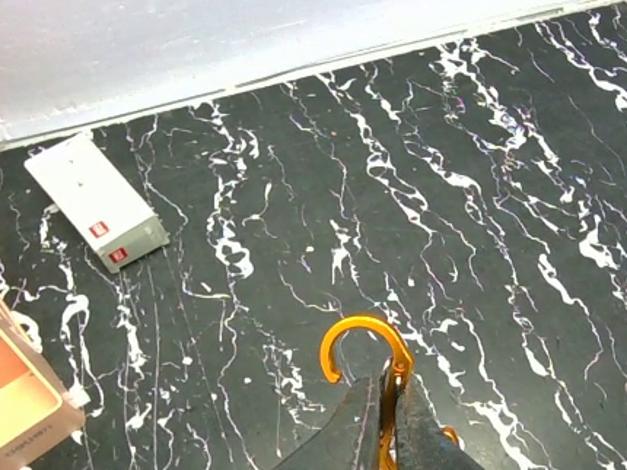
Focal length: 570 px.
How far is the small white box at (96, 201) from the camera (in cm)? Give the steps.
True size ≈ 5.3 cm
Opposite edges: (71, 222), (125, 179)
Size in the image = sqrt((125 - 71)^2 + (222 - 179)^2) = 69 px
Distance from the camera = focal length * true size / size in the image = 570 * 5.3 / 69 = 43.8 cm
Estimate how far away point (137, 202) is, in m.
0.451
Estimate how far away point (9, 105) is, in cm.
50.3
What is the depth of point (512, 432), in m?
0.433
